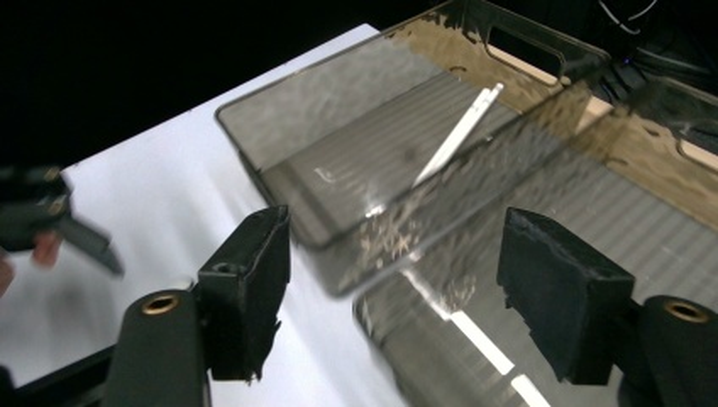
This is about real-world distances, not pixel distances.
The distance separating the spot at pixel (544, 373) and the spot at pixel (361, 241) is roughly 13 cm.
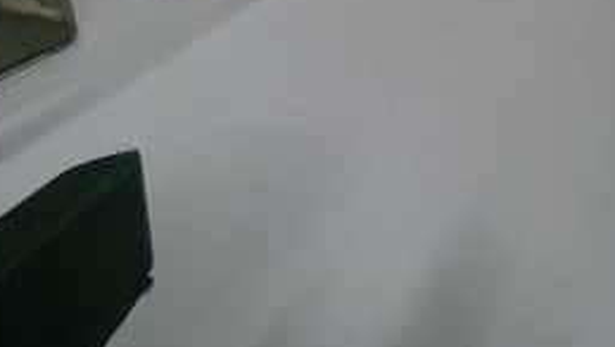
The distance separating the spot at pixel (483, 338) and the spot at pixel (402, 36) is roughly 13 cm.
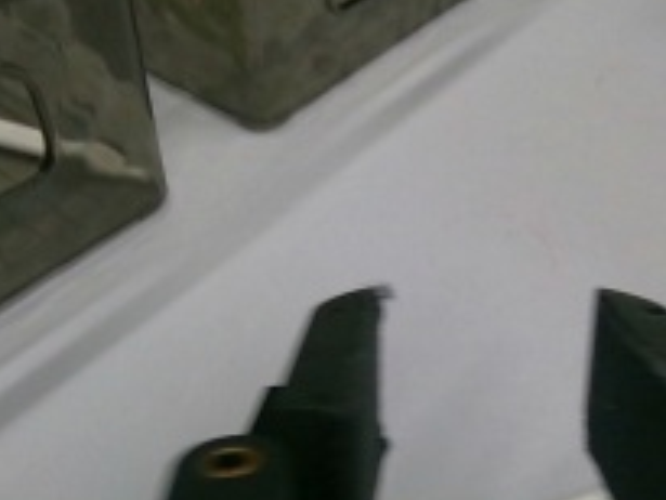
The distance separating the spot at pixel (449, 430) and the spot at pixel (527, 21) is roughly 22 cm.
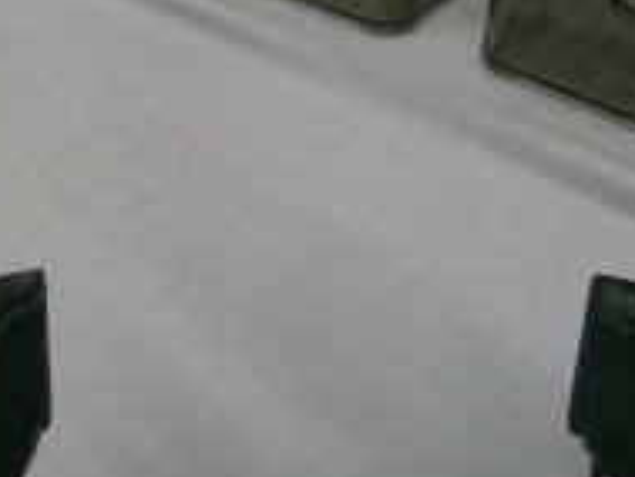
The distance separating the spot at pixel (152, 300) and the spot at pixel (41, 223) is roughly 4 cm.
